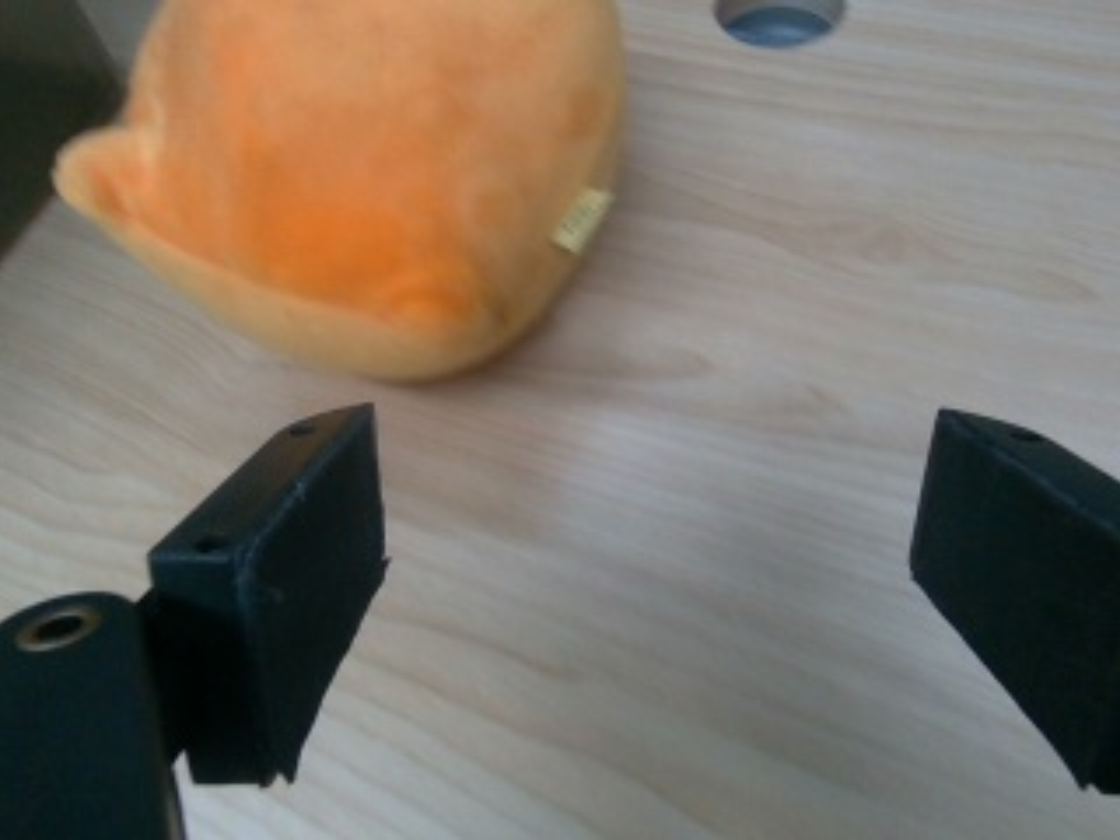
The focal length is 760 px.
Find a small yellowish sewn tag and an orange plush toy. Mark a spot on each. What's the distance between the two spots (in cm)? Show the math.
Small yellowish sewn tag: at (593, 204), depth ≈ 19.7 cm
Orange plush toy: at (348, 169), depth ≈ 17.3 cm
Difference in the image plane ≈ 5.7 cm
Depth difference = 19.7 - 17.3 = 2.4 cm
Straight-line distance = √(difference in the image plane² + depth difference²) = √(5.7² + 2.4²) = 6.2 cm
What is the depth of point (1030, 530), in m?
0.079
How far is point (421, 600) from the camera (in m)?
0.200
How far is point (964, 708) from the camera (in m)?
0.172
